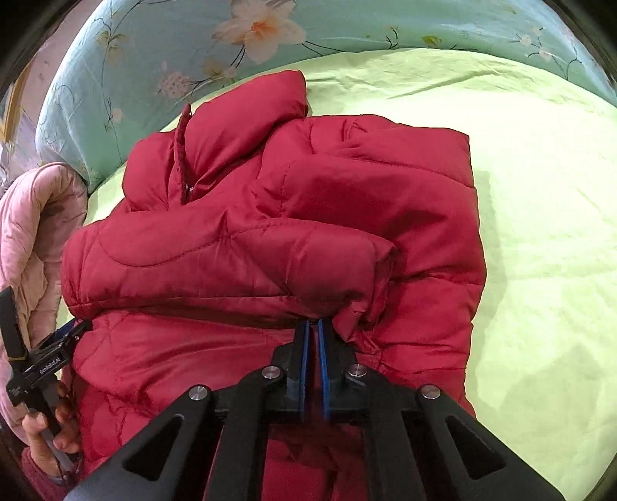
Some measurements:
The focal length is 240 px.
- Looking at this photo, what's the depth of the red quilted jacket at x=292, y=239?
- 10 cm
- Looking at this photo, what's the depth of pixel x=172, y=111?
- 26 cm
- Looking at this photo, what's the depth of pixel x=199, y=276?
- 11 cm
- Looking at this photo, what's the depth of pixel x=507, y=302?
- 9 cm
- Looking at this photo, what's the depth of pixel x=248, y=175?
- 17 cm
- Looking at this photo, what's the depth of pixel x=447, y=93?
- 17 cm
